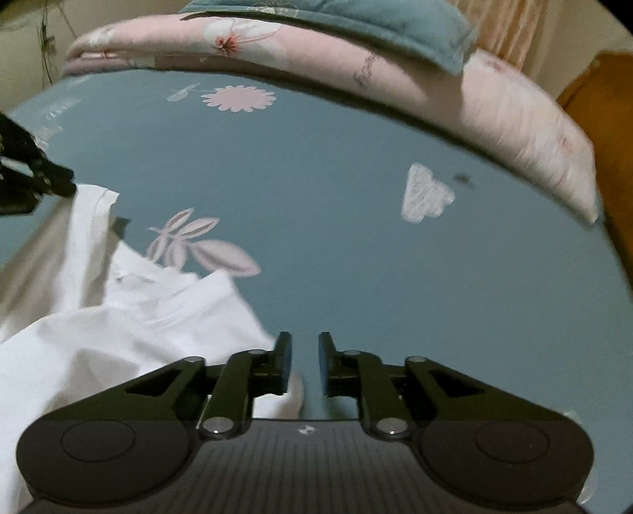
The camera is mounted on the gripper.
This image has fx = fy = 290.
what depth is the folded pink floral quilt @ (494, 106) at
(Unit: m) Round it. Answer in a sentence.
The distance from the camera to the folded pink floral quilt @ (494, 106) is 0.42 m.
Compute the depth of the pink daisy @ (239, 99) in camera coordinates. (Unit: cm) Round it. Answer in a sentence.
The range from the camera to the pink daisy @ (239, 99) is 49 cm.
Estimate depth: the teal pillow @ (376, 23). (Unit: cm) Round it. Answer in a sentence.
The range from the camera to the teal pillow @ (376, 23) is 37 cm.
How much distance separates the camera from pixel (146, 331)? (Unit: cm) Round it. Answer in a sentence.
Measured from the camera, pixel (146, 331) is 17 cm away.
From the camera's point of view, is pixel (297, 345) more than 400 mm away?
No
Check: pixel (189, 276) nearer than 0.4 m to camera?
Yes
